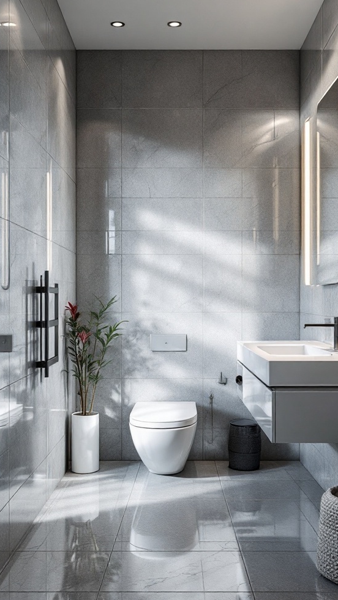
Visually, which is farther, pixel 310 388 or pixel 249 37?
pixel 249 37

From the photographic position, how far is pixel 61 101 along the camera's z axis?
10.9 ft

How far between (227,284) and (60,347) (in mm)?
1196

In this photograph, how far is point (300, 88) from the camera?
12.3 ft

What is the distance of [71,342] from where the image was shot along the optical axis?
11.7ft

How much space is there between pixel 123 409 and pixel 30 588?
1750 millimetres

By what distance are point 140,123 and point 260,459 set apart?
2412mm

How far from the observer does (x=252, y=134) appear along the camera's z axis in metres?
3.78

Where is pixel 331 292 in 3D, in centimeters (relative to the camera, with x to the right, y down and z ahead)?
(89, -4, 305)

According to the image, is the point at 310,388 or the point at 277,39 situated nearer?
the point at 310,388

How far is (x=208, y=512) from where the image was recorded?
9.39 feet

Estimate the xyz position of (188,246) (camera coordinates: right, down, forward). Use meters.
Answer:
(0.14, -0.37, 3.80)

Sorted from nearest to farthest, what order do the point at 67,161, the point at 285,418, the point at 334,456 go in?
the point at 285,418 < the point at 334,456 < the point at 67,161

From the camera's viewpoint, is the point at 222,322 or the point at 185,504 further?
the point at 222,322

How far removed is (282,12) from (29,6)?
5.10 feet

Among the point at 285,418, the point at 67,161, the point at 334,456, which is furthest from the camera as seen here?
the point at 67,161

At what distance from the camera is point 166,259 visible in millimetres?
3802

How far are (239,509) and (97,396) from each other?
131cm

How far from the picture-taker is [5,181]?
222 centimetres

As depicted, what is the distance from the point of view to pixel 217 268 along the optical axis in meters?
3.79

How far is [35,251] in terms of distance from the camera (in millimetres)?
2723

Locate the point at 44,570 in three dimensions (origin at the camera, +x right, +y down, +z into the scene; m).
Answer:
(-0.50, 1.08, 2.24)

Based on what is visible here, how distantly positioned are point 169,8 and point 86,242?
154cm
